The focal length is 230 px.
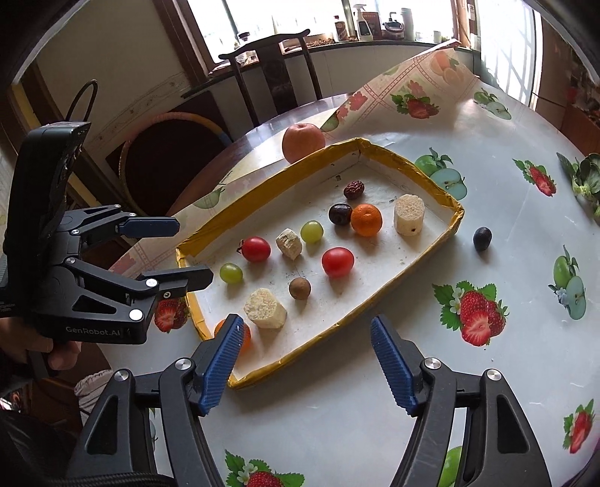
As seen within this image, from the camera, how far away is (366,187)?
0.29m

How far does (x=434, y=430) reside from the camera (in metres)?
0.04

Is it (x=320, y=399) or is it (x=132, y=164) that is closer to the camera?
(x=320, y=399)

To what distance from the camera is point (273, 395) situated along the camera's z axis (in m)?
0.18

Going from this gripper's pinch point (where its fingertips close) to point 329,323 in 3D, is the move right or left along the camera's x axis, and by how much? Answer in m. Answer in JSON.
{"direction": "right", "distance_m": 0.021}

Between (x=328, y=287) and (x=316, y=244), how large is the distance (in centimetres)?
5.7

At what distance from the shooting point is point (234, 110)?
102.2 cm

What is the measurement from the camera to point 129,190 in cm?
116.2

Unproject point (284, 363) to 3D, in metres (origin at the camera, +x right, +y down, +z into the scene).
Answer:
(-0.017, 0.084, 0.168)

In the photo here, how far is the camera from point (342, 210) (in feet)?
0.84

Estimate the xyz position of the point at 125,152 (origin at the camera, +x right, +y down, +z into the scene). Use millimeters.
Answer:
(-1087, -636, 971)

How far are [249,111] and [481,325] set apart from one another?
4.128ft

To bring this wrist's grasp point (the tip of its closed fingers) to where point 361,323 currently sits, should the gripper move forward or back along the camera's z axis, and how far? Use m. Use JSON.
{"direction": "forward", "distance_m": 0.079}

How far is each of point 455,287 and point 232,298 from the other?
24.3 centimetres

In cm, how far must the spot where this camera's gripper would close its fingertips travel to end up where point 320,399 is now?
10.0

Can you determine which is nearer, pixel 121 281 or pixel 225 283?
pixel 121 281

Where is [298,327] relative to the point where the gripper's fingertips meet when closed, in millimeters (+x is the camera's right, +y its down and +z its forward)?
(-8, 31, 86)

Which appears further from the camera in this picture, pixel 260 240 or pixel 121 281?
pixel 260 240

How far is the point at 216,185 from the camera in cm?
45.5

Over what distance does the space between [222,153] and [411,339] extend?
0.58 meters

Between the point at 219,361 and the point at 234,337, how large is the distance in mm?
20

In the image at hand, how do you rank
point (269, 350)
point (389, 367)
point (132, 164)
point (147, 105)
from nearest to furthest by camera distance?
point (389, 367) → point (269, 350) → point (147, 105) → point (132, 164)

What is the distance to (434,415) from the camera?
46 mm

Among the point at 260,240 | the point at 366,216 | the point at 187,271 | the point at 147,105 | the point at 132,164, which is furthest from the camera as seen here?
the point at 132,164

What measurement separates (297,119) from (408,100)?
31.4cm

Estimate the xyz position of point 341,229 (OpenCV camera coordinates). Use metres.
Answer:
(0.042, -0.034, 0.270)

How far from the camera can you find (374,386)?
173mm
